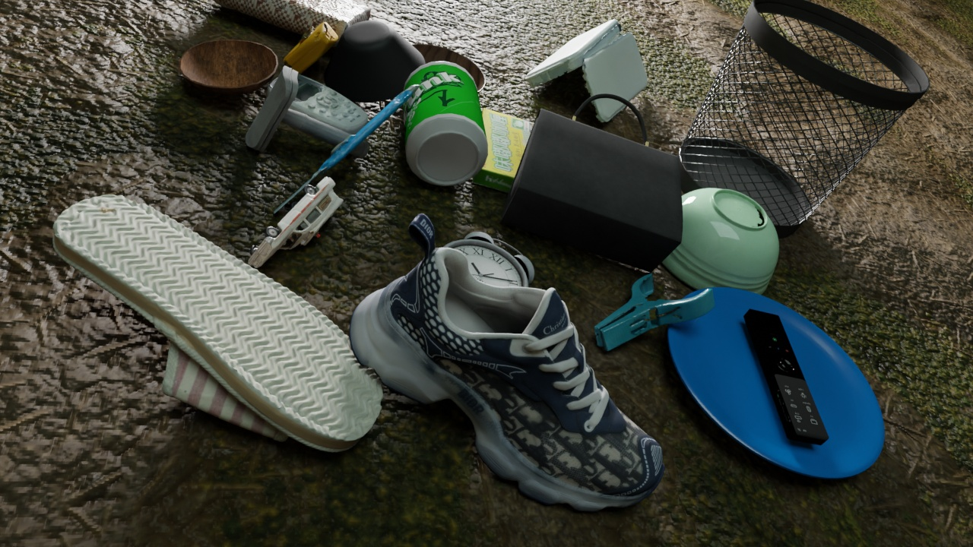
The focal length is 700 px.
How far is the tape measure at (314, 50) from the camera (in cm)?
83.3
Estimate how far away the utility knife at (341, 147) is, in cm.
70.3
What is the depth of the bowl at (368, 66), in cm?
82.9
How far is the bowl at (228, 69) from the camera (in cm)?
77.0
